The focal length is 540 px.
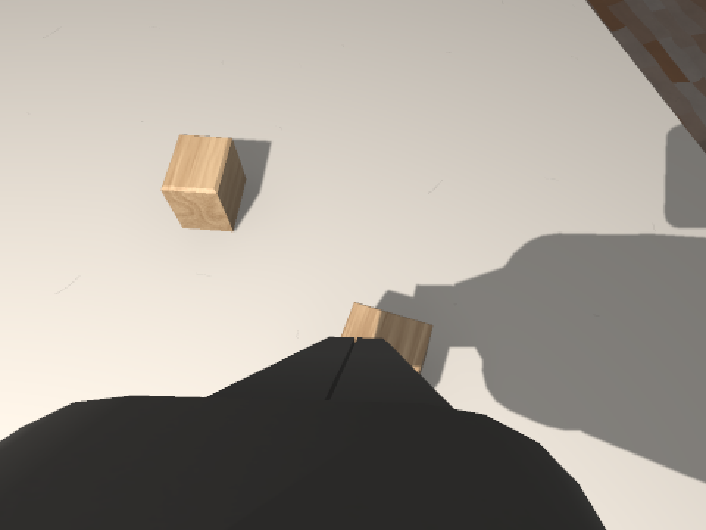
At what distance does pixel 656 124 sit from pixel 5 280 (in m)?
0.366

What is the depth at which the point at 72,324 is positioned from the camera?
267 millimetres

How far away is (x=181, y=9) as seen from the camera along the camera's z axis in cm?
37.7

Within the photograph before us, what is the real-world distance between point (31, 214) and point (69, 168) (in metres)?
0.033

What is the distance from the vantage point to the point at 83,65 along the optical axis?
0.353 m

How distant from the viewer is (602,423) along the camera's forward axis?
0.233 metres

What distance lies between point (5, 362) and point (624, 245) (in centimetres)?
30.6

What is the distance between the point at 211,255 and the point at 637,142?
0.815 feet

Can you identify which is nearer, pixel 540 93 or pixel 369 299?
pixel 369 299

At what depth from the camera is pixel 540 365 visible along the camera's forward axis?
24.7 cm

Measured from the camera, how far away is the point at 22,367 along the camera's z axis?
25.8 centimetres

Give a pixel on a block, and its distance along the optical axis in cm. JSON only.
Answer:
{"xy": [205, 183], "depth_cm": 26.0}

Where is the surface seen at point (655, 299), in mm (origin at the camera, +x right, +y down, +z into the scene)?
(149, 17, 260)

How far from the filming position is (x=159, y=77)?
1.136 feet

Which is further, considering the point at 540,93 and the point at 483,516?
the point at 540,93

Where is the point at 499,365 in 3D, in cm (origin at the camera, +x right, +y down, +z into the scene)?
(6.8, 4.7, 24.8)

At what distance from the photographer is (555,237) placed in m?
0.280
